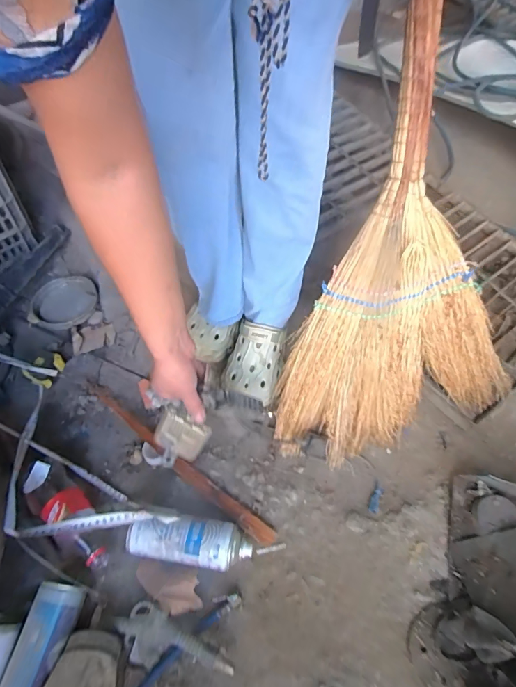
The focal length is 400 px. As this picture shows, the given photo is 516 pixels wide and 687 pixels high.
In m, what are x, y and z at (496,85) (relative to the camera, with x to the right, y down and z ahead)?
(0.707, -0.768, 1.181)

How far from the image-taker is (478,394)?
74.7cm

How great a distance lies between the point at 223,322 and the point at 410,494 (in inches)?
17.68

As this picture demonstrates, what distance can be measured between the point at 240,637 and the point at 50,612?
0.260m

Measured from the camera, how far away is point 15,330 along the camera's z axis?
0.856 metres

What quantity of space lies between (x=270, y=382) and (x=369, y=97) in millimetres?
1148

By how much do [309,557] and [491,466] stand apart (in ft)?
1.179

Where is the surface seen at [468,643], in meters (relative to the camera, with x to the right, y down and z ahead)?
(0.282, 0.401, 0.530)

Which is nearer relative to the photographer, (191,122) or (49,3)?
(49,3)

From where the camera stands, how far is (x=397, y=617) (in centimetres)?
58.0

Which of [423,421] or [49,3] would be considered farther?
[423,421]

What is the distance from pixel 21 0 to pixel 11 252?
87.8cm

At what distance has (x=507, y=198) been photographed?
1.139 m

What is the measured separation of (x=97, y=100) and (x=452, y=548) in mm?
720

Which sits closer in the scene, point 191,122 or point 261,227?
point 191,122

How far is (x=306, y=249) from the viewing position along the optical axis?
0.638 meters

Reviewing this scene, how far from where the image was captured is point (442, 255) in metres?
0.621

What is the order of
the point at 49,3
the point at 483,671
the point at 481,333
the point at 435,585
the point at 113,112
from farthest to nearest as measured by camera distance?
1. the point at 481,333
2. the point at 435,585
3. the point at 483,671
4. the point at 113,112
5. the point at 49,3

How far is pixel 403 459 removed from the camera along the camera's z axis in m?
0.713

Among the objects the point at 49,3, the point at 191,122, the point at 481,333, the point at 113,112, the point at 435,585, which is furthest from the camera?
the point at 481,333

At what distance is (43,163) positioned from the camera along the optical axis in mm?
1121

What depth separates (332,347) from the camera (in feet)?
2.159

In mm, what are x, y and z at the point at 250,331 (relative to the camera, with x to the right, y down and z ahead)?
(-14, -23, 732)
